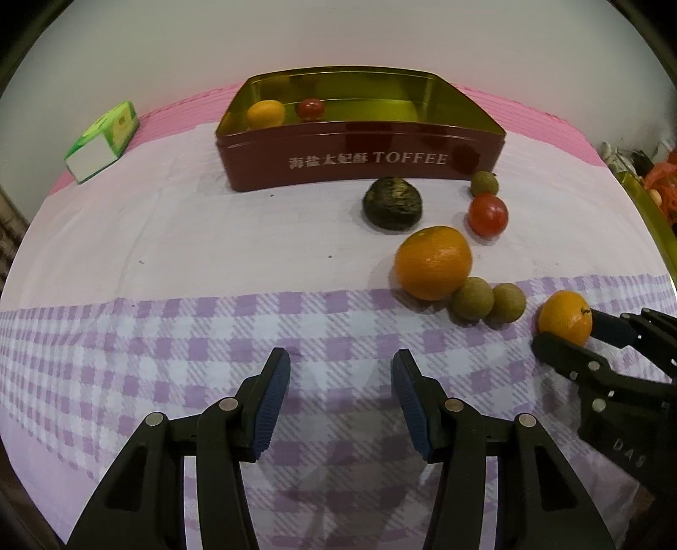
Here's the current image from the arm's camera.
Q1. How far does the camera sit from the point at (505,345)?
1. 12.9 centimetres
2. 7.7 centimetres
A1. 1.

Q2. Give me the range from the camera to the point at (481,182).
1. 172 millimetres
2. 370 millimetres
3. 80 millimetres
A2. 1.

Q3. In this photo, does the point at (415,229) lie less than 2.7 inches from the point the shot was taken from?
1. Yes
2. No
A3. 2.

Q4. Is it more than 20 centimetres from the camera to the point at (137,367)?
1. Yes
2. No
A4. 2.

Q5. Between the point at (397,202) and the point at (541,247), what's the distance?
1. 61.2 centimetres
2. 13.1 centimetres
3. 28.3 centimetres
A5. 2.

